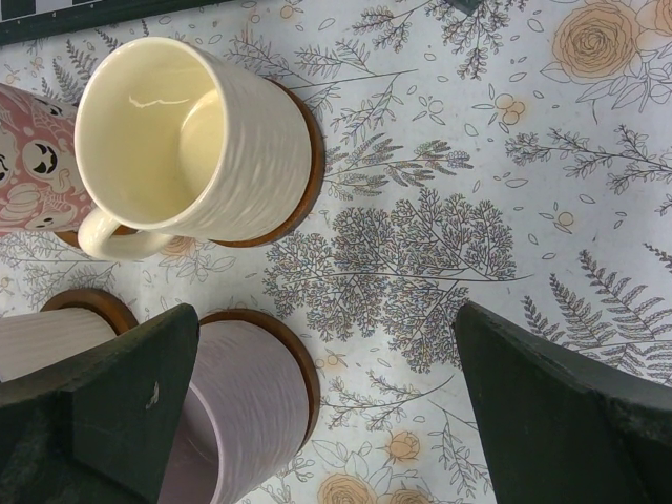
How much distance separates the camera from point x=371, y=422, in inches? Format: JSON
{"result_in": 11.0}
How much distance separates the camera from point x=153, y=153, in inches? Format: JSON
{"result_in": 10.5}
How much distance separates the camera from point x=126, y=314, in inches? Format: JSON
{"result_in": 13.0}
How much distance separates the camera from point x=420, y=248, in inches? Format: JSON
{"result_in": 10.5}
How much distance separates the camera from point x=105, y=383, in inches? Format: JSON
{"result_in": 3.5}
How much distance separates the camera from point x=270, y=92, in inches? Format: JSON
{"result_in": 9.5}
